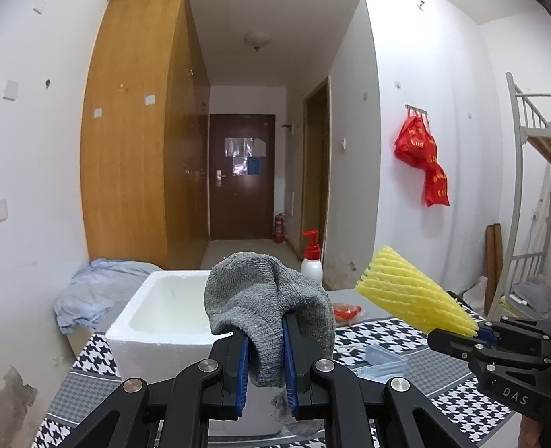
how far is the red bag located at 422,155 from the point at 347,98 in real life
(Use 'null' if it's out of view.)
The distance of the point at 347,98 from the red bag located at 422,155 is about 78.5 cm.
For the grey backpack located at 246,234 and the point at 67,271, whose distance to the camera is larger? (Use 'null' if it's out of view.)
null
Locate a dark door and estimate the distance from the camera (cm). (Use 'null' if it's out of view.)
240,177, 386.0 cm
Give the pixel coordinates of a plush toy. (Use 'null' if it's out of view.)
null
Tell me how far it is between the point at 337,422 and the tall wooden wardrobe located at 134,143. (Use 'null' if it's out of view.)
Going straight from the point at 337,422 to the tall wooden wardrobe located at 134,143 covers 153.7 cm.
